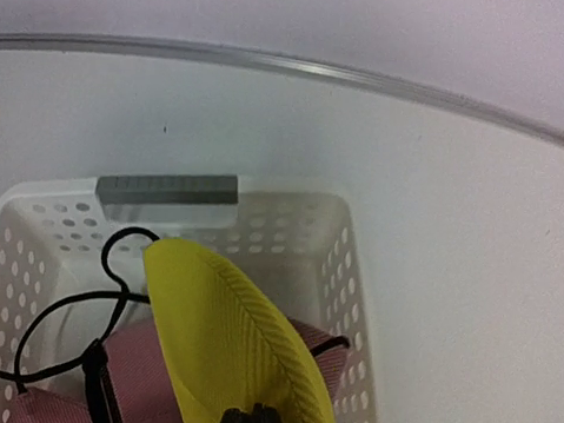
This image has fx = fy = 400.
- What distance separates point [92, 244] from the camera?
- 9.7 in.
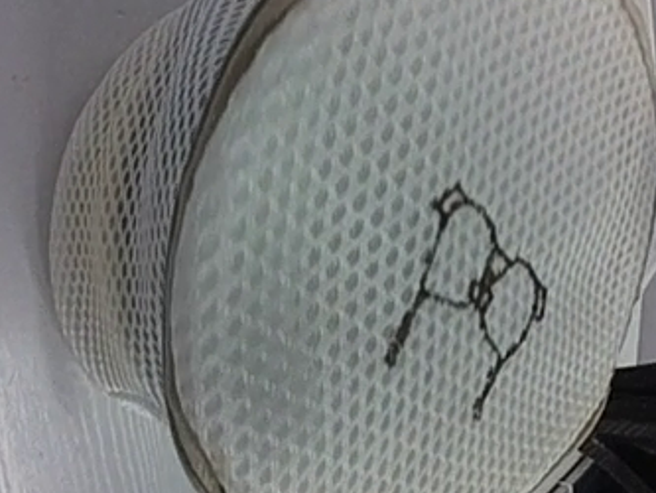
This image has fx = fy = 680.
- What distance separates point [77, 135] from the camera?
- 8.2 in.
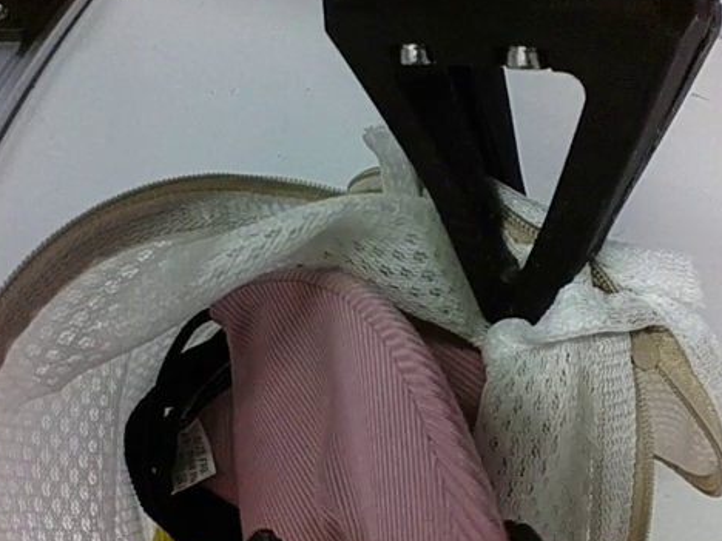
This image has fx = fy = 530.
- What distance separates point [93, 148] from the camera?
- 10.2 in.
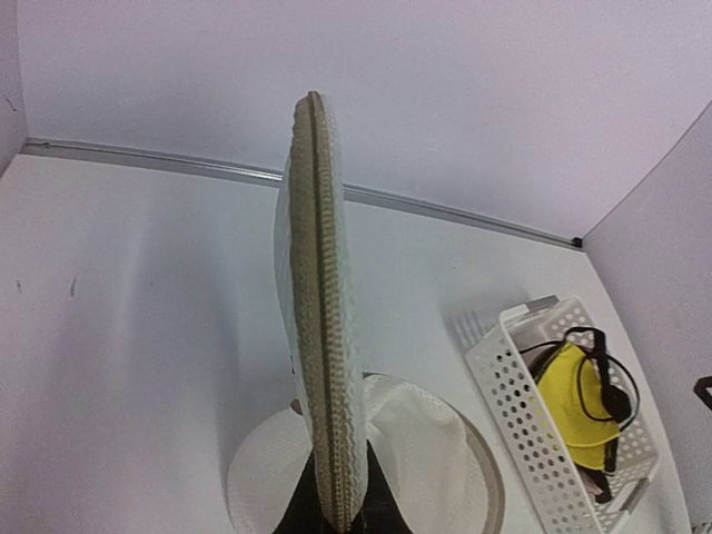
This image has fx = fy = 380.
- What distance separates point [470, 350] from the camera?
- 17.0 in.
